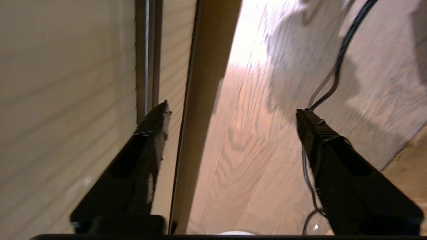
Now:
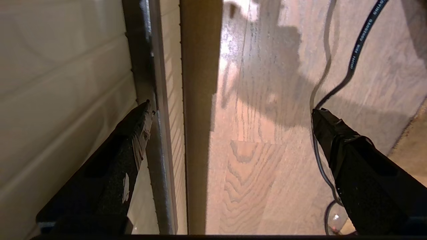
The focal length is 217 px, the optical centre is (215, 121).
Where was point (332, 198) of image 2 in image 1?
[314, 207]
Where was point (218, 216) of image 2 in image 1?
[205, 198]
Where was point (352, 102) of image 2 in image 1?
[348, 115]
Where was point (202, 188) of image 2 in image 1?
[195, 167]
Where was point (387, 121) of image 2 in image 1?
[380, 141]
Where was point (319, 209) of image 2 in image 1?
[300, 215]
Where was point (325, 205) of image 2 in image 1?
[307, 212]
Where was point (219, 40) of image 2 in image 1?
[234, 26]
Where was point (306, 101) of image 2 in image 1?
[304, 104]
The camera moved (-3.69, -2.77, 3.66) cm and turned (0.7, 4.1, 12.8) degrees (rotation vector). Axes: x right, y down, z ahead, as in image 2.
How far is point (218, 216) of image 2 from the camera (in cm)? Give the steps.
Same point in image 1: (205, 198)
Lens distortion: small
With the camera's turn undone = (205, 198) rotated by (-0.7, -4.1, -12.8) degrees = (207, 203)
Parallax in y = 203 − 216 = -13 px
Pixels from centre = 203 − 121 = 82 px
Depth = (focal length × move down − pixels from centre × move ahead) / parallax = (217 × (-2.77) − 82 × 3.66) / (-13) = (-601.09 − 300.12) / (-13) = -901.21 / (-13) = 69.3 cm
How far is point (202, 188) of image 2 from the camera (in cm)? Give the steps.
Same point in image 1: (195, 167)
Lens distortion: small
With the camera's turn undone = (195, 167) rotated by (-0.7, -4.1, -12.8) degrees = (190, 175)
Parallax in y = 175 − 188 = -13 px
Pixels from centre = 175 − 121 = 54 px
Depth = (focal length × move down − pixels from centre × move ahead) / parallax = (217 × (-2.77) − 54 × 3.66) / (-13) = (-601.09 − 197.64) / (-13) = -798.73 / (-13) = 61.4 cm
